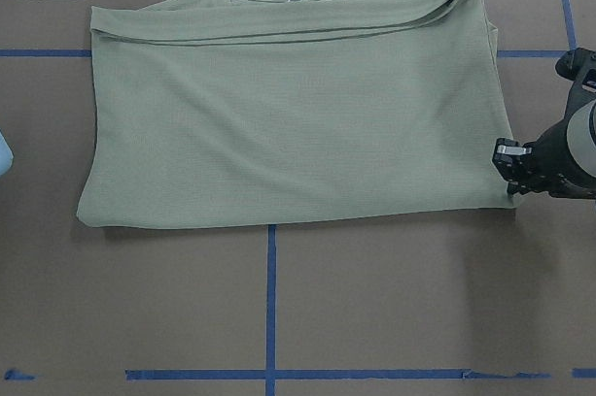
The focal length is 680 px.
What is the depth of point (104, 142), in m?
0.826
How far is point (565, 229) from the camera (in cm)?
82.0
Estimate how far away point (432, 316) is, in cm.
78.5
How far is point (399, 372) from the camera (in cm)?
76.0
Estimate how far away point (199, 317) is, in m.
0.779
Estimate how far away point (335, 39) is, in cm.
89.9
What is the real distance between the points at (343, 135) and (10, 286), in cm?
43.5
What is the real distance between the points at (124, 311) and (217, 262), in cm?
11.8
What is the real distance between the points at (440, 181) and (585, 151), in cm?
23.7
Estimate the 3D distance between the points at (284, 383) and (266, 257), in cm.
14.2
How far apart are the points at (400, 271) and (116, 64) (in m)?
0.440
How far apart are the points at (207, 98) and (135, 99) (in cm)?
9.0
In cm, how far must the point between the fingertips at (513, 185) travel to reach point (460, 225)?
7.9
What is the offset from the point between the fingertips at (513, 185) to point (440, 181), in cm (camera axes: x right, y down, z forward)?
-8.4, -0.5, 1.3
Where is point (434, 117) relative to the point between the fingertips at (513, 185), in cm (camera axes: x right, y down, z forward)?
-8.5, -8.2, 4.6
